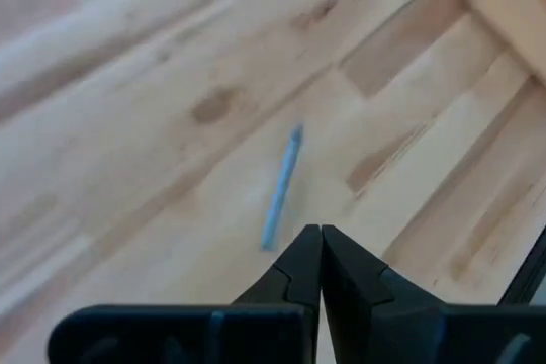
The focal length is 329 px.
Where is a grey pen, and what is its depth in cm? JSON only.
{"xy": [282, 189], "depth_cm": 22.5}
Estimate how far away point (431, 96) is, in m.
0.281
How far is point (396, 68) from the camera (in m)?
0.277
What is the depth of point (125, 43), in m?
0.218
